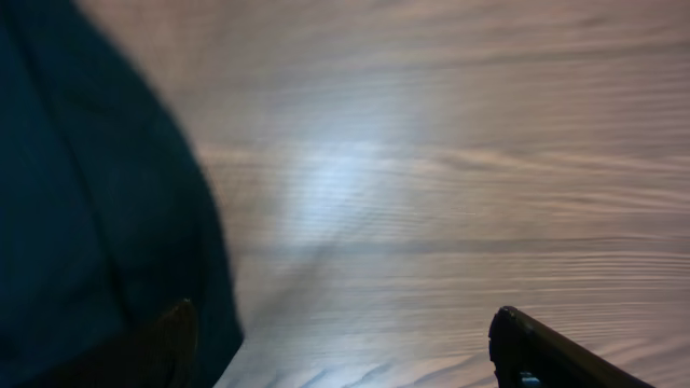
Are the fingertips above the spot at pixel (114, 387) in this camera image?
Yes

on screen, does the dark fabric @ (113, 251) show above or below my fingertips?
Above

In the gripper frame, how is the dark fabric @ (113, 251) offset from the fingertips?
Left: 15.2 centimeters; down: 6.1 centimeters; forward: 11.7 centimeters

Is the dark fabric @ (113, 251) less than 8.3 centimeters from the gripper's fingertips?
No

